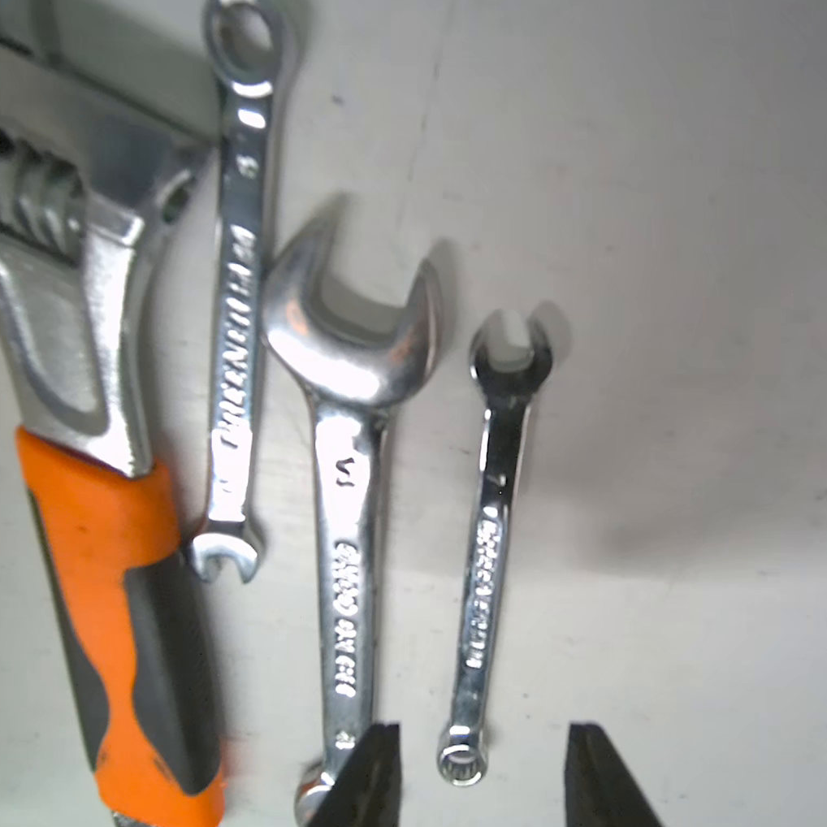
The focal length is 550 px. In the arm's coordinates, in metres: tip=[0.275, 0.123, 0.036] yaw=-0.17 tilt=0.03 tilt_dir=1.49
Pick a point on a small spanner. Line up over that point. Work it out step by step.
Small spanner: pixel (491, 541)
Going straight down, the gripper lands at: (469, 629)
Gap right in the image ~ 0.004 m
Gap up in the image ~ 0.022 m
Image right, in the arm's axes = (cos(yaw), sin(yaw)) = (cos(-0.17), sin(-0.17)) = (0.986, -0.169)
Image up, in the arm's axes = (-sin(yaw), cos(yaw)) = (0.169, 0.986)
Move = gap right * image right + gap up * image up = 0.004 * (0.986, -0.169) + 0.022 * (0.169, 0.986) = (0.008, 0.021) m
Target = tip + move = (0.275, 0.123) + (0.008, 0.021) = (0.283, 0.144) m
Distance to move = sqrt(0.008**2 + 0.021**2) = 0.022 m
Lined up to begin with (within 0.02 m)? 0.022 >= 0.02, so no
